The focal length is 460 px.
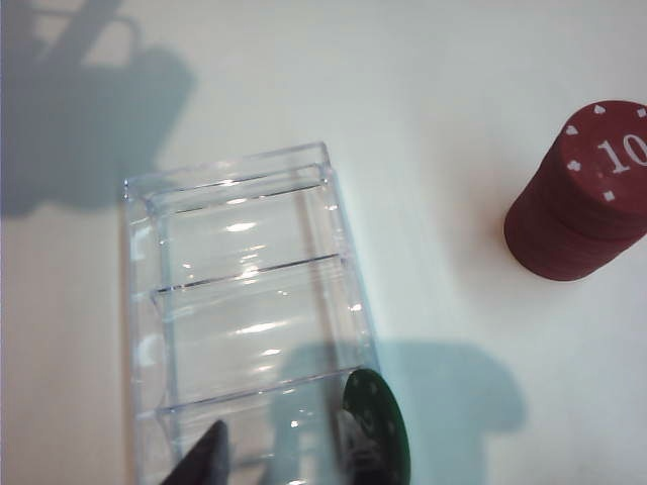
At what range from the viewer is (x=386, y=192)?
19.0 cm

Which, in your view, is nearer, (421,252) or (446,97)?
(421,252)

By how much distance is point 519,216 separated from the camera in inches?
6.58

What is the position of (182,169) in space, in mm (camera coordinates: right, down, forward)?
(-63, -31, 198)

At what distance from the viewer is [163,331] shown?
0.170 meters

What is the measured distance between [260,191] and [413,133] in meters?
0.071

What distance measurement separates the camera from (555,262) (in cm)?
16.0

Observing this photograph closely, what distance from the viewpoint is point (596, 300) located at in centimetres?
16.9

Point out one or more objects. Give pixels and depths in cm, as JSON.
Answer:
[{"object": "chip", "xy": [376, 423], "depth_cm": 13.0}]

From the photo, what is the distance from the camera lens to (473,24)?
224mm

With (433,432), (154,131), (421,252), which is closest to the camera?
(433,432)

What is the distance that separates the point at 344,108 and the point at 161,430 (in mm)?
149

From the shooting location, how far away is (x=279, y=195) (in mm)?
192

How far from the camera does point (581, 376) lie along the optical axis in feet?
0.522

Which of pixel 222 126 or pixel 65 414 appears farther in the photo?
pixel 222 126

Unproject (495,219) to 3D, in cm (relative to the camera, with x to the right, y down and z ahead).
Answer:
(6.6, -0.9, 18.4)

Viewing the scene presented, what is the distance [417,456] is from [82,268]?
14.3 cm
